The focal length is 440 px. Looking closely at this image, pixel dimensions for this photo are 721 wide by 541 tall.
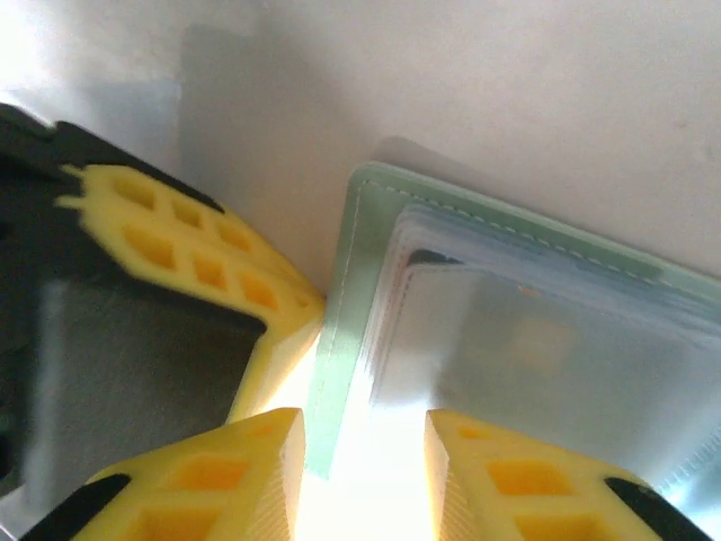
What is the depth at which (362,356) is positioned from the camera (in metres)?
0.117

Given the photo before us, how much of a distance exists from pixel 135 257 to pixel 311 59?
5.3 centimetres

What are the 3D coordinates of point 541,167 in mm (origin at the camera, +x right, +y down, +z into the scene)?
(33, -19, 79)

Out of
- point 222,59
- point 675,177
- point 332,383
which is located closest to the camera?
point 675,177

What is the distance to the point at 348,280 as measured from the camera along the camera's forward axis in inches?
4.27

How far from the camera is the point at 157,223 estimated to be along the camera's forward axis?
3.37 inches

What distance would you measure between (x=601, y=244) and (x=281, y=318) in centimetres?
6.3

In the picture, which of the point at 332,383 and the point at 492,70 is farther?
the point at 332,383

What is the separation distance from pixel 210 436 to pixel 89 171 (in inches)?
2.14

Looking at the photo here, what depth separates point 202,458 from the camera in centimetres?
7.1

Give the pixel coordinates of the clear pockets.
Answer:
[530,351]

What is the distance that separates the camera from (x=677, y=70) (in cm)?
6.5

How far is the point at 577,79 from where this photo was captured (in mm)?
71

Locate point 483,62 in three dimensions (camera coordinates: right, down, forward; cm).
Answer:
(2.2, -3.6, 7.6)

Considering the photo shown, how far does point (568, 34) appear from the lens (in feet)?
0.226

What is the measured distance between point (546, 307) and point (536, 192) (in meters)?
0.023

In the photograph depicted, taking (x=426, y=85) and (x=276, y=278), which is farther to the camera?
(x=276, y=278)

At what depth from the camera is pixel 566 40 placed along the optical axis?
0.069m
